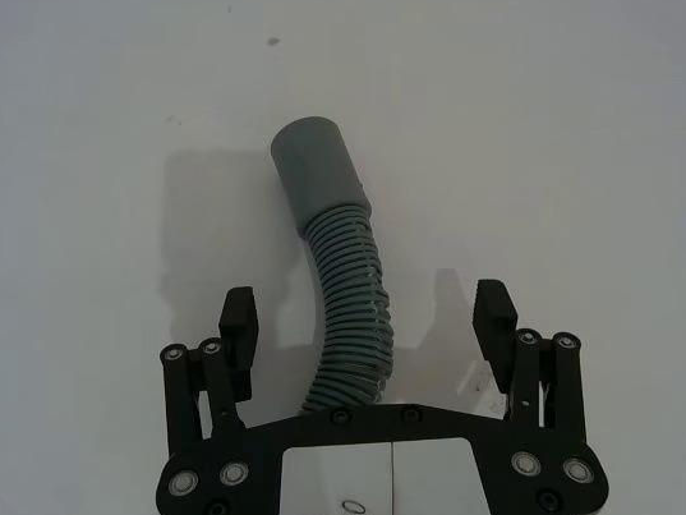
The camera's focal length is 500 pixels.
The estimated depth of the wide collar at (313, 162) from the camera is 7.1 inches.
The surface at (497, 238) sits 8.0 inches from the camera.
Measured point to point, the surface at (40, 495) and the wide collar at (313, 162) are 5.5 inches apart.
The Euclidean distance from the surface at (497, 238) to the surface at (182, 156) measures 5.2 inches.
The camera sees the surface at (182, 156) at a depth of 7.9 inches.
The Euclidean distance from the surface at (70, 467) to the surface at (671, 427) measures 8.4 inches.
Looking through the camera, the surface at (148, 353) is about 6.9 inches away.
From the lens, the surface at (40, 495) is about 6.2 inches away.
